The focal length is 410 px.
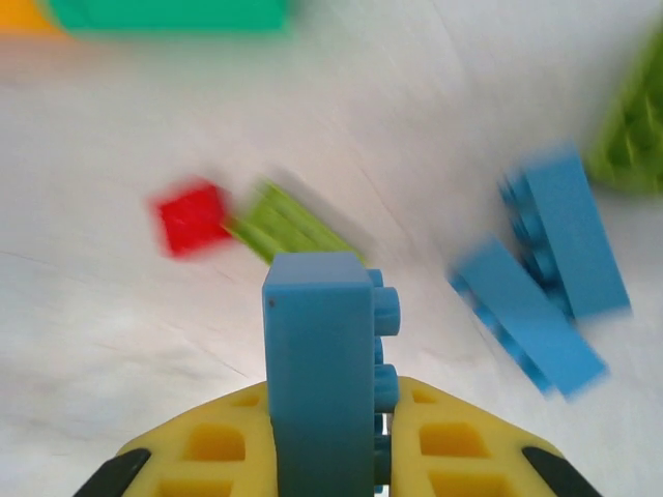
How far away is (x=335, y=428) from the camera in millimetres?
73

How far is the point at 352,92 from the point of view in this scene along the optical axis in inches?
7.91

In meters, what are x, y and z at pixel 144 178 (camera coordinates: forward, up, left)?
(0.227, 0.040, 0.102)

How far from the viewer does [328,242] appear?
0.192 meters

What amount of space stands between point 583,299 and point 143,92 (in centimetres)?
23.9

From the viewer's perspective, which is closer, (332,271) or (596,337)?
(332,271)

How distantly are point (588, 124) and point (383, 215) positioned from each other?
9.8 centimetres

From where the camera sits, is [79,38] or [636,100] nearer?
[636,100]

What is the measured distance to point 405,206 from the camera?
194mm

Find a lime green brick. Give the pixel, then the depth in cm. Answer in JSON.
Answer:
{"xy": [296, 228], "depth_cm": 19.6}

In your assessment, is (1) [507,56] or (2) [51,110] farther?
(2) [51,110]

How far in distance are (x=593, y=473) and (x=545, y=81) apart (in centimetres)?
17.3

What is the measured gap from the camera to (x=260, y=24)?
0.179 meters

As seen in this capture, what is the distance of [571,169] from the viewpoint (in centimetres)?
15.0

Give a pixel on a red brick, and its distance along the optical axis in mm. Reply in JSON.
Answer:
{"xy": [193, 218], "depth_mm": 199}

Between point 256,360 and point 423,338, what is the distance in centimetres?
8.5

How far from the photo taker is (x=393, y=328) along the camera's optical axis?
0.080 metres

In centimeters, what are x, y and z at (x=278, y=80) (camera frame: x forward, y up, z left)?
(21.0, 8.8, 2.5)

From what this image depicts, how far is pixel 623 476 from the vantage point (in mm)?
171
